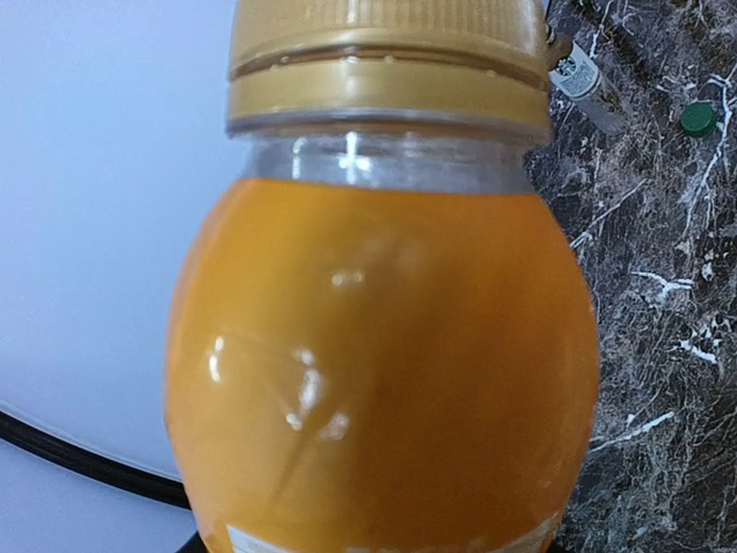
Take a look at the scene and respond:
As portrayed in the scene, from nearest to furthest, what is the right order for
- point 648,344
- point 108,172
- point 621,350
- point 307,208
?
point 307,208
point 648,344
point 621,350
point 108,172

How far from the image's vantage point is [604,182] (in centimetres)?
39.9

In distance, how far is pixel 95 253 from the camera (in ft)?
1.468

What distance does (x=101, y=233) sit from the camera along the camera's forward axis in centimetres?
44.8

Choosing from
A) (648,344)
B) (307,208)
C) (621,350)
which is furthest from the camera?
(621,350)

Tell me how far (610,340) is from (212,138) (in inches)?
20.84

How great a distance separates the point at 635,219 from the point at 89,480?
2.574 feet

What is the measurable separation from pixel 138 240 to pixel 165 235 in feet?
0.126

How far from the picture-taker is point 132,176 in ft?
1.491

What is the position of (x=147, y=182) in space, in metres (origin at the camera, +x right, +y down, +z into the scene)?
(-0.293, -0.125, 0.463)

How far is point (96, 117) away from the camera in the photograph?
0.423 m

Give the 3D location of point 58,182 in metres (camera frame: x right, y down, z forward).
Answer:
(-0.420, -0.129, 0.415)

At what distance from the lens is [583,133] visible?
1.488 ft

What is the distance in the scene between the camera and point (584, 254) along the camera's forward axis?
0.397 metres

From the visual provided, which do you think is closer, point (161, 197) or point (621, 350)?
point (621, 350)

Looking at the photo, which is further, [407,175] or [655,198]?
[655,198]

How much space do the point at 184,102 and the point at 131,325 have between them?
313 millimetres

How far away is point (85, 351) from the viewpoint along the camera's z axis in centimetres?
45.3

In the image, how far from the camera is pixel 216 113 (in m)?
0.484

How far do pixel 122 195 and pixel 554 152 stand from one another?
593mm

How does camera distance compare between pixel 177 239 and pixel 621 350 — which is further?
pixel 177 239

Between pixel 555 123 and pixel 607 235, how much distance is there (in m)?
0.227

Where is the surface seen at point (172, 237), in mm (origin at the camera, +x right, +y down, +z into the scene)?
(-261, -53, 484)
